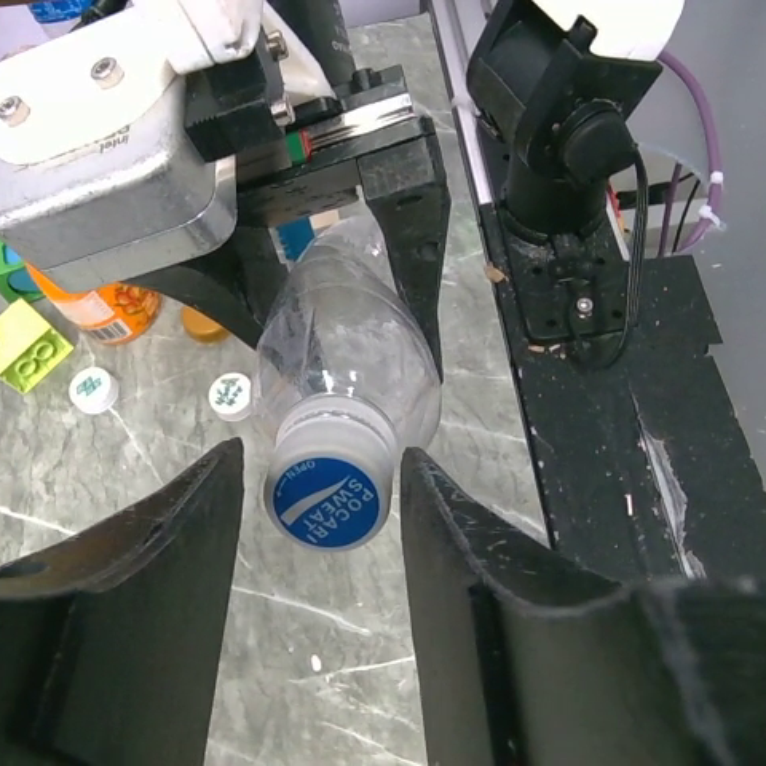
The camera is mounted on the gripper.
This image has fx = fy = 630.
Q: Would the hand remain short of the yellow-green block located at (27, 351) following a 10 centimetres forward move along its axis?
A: yep
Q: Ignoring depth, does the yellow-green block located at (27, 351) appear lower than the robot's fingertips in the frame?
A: nope
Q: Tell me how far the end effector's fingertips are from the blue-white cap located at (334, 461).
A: 1.4 centimetres
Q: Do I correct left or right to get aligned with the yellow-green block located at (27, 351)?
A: left
